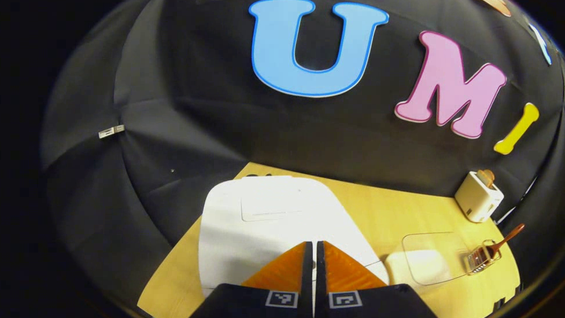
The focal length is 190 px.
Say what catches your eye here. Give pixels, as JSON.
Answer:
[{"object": "white rounded rice cooker", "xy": [270, 219]}]

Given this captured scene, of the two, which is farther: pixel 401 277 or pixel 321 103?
pixel 321 103

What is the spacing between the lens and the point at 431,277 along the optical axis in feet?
0.831

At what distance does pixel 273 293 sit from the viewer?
6.7 centimetres

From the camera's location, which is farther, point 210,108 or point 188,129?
point 188,129

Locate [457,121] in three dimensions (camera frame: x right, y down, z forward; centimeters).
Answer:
(49.4, -12.6, 34.4)

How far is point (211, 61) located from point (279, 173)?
0.495 meters

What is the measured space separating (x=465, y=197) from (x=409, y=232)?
13.95 inches

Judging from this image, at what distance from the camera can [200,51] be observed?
420 mm

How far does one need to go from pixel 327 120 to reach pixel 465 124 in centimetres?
43.6

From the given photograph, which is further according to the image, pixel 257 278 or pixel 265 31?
pixel 265 31

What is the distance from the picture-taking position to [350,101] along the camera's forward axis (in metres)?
0.428

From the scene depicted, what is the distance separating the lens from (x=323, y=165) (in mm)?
614

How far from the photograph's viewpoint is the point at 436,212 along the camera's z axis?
0.493 meters

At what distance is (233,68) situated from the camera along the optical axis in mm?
444

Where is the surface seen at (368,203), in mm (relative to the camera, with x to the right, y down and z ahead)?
(288, 176, 566)

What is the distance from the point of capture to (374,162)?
54.9cm

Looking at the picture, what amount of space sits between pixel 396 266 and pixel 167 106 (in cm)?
85.0
